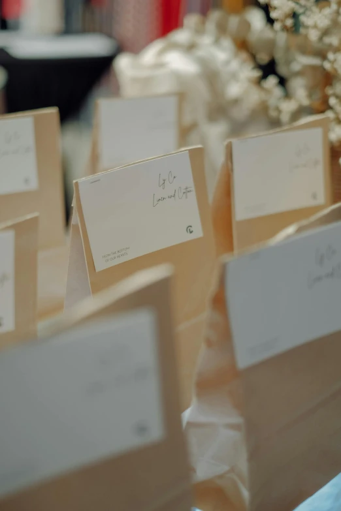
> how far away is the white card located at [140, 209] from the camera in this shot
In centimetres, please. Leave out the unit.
84.4
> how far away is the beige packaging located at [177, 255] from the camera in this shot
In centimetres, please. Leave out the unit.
89.1
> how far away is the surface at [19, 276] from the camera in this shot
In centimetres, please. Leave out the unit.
77.4
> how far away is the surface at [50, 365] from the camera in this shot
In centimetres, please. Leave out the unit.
59.8
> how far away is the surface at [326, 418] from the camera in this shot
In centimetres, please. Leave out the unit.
76.5
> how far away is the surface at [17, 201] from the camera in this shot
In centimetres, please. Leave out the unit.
103.6
